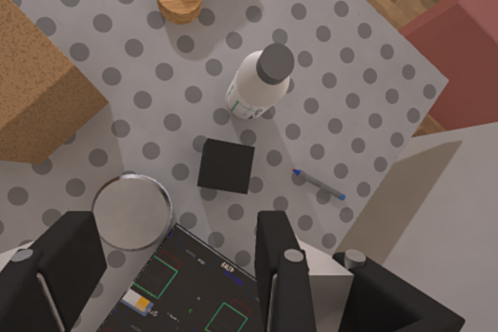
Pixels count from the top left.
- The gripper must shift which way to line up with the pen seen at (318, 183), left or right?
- Right, as far as I can tell.
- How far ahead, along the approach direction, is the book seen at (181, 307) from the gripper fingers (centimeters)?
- 13 centimeters more.
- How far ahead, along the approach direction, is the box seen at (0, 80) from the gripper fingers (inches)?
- The box seen at (0, 80) is 5 inches ahead.
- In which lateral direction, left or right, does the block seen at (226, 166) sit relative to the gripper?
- Pretty sure it's right.
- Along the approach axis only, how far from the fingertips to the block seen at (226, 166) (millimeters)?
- I'd say 181 millimeters.
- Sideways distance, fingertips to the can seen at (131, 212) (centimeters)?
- 8 centimeters left.
